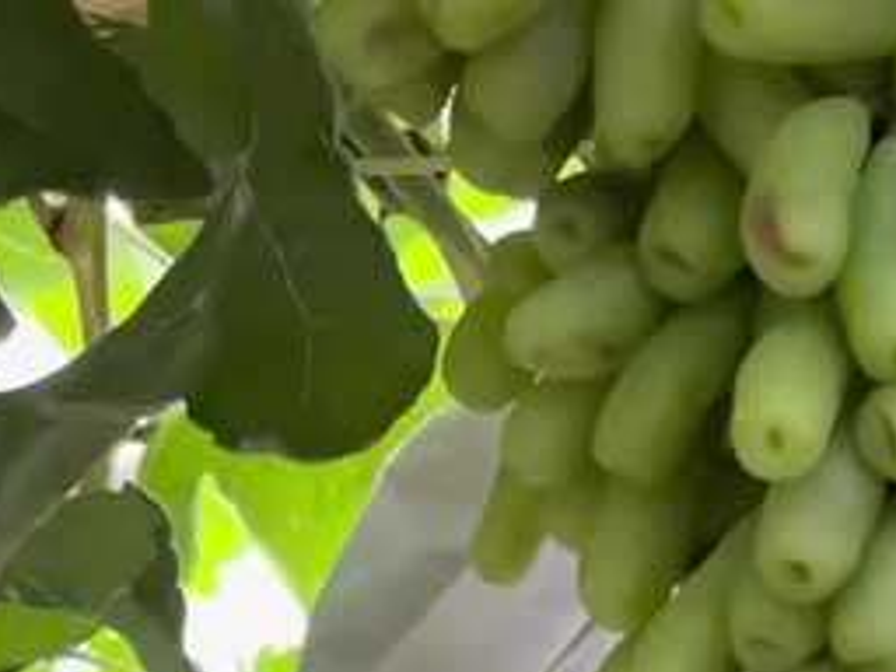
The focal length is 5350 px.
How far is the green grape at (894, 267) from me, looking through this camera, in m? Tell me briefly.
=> Depth: 0.737m.
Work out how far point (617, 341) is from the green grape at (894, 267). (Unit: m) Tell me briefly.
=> 0.047m
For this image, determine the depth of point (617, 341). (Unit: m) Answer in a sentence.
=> It's about 0.762m away.
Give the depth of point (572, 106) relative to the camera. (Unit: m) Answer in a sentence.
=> Point (572, 106) sits about 0.773m away.
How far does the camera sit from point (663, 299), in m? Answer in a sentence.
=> The depth is 0.767m.
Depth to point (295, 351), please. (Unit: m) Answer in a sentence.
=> Point (295, 351) sits about 0.858m away.
